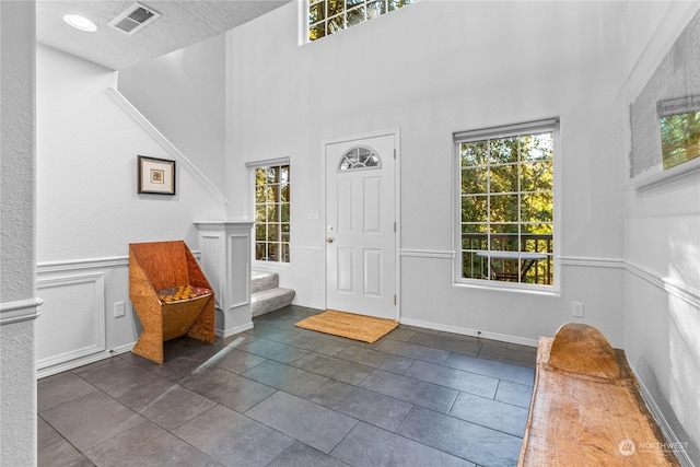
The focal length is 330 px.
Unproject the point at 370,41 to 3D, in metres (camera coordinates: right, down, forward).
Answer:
(0.23, -2.20, 3.78)

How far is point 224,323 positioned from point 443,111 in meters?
3.03

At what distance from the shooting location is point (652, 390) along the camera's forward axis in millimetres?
1678

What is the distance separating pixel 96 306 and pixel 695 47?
383 centimetres

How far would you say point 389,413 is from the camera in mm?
1919

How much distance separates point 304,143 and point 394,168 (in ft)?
4.33

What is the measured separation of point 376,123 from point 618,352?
301 cm

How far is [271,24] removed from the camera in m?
4.49

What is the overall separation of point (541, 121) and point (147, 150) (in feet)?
11.7

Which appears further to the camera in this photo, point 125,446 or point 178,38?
point 178,38

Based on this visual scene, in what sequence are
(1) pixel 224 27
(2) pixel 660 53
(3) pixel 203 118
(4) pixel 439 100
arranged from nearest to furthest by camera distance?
(2) pixel 660 53
(1) pixel 224 27
(4) pixel 439 100
(3) pixel 203 118

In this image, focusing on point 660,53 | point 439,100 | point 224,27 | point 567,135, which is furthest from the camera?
point 439,100

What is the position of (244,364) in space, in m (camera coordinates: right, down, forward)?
(-0.82, 1.02, 2.58)

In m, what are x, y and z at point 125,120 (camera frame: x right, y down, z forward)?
(-1.95, -0.98, 2.87)

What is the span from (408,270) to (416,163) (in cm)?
116

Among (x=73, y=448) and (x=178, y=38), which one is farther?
(x=178, y=38)

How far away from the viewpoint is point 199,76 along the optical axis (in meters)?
4.66

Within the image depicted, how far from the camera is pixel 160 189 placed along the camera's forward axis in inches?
122

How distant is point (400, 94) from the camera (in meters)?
3.60

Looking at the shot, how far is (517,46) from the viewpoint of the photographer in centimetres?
301

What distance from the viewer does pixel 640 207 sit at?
208 cm

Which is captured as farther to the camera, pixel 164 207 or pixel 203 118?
pixel 203 118

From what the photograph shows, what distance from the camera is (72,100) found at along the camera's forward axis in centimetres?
257
